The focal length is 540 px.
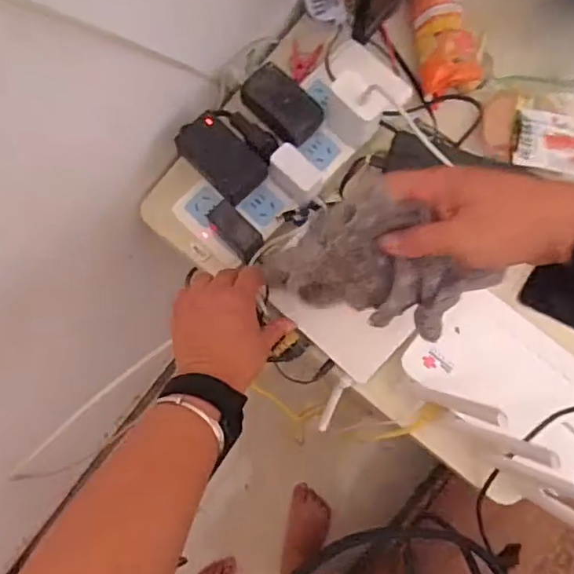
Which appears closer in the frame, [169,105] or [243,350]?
[243,350]

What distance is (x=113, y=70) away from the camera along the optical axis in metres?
0.61

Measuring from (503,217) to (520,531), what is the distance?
0.69 metres

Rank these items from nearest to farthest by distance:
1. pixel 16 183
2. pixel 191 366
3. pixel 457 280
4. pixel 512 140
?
pixel 457 280, pixel 191 366, pixel 16 183, pixel 512 140

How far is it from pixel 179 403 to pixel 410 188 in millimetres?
221

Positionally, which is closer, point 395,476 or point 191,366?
point 191,366

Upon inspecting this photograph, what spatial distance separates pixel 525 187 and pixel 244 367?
0.785 feet

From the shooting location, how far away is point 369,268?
15.70 inches

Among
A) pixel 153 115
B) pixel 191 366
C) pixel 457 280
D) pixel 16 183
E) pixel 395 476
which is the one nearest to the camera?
pixel 457 280

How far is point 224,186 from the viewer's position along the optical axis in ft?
1.73

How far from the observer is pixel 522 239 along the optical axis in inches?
12.52

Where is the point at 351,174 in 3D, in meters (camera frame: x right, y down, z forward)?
(0.067, -0.117, 0.576)

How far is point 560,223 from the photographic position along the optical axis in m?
0.31

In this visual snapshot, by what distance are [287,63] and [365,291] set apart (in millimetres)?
336

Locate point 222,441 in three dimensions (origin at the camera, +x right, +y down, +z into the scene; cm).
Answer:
(-4.8, 11.5, 39.8)

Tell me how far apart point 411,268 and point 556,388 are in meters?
0.27

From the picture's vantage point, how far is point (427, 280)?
15.06 inches

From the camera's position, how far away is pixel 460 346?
54.5 centimetres

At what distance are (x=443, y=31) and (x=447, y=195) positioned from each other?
1.057ft

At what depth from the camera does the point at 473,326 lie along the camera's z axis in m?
0.55

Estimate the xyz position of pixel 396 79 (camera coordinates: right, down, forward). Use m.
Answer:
(0.114, -0.216, 0.584)

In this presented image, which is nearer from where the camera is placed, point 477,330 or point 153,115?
point 477,330

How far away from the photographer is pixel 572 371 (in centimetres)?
55.0
